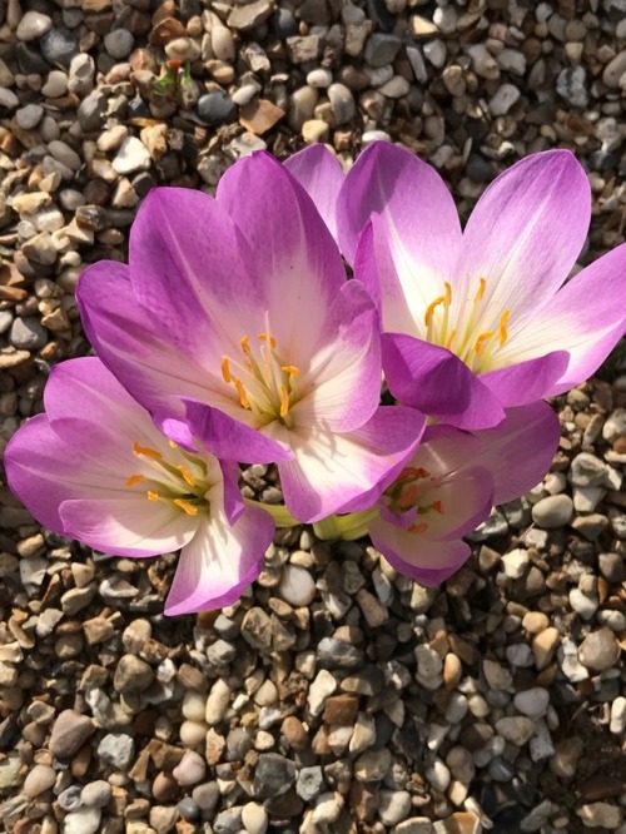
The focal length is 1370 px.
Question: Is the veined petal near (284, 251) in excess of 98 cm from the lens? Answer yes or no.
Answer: No

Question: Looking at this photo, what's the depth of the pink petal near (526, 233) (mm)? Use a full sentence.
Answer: The distance from the camera to the pink petal near (526, 233) is 432 mm.

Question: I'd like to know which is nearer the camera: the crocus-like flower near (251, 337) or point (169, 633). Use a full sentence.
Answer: Comparing the crocus-like flower near (251, 337) and point (169, 633), the smaller distance from the camera belongs to the crocus-like flower near (251, 337).

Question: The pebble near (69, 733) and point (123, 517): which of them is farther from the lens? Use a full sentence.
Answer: Between the pebble near (69, 733) and point (123, 517), the one lying at greater depth is the pebble near (69, 733).

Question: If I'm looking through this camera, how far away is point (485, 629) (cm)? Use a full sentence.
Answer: Measured from the camera, point (485, 629) is 58.4 cm away.

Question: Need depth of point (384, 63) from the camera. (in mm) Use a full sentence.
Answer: The camera is separated from point (384, 63) by 645 mm.

